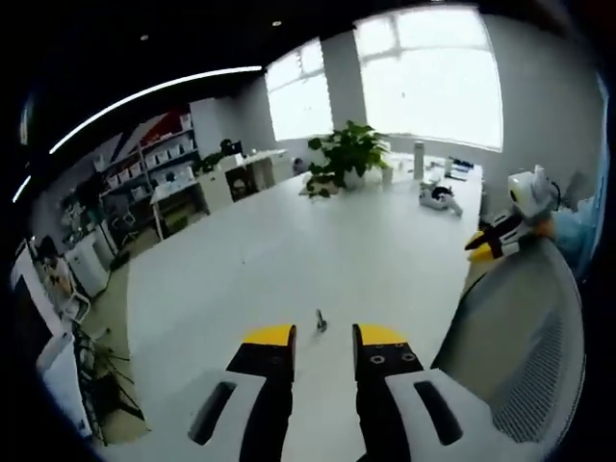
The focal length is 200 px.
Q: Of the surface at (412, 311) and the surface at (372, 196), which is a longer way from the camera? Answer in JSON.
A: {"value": "surface at (372, 196)"}
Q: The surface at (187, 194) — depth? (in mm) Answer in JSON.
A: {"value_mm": 3968}
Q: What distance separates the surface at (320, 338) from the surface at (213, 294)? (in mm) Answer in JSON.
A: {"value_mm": 336}
